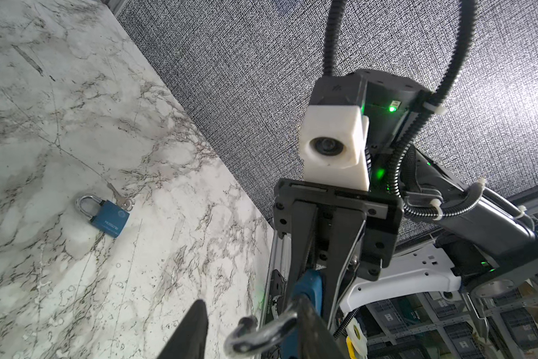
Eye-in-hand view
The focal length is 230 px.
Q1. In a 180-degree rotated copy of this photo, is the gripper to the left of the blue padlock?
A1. Yes.

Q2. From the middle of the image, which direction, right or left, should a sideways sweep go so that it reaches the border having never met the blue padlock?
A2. Right.

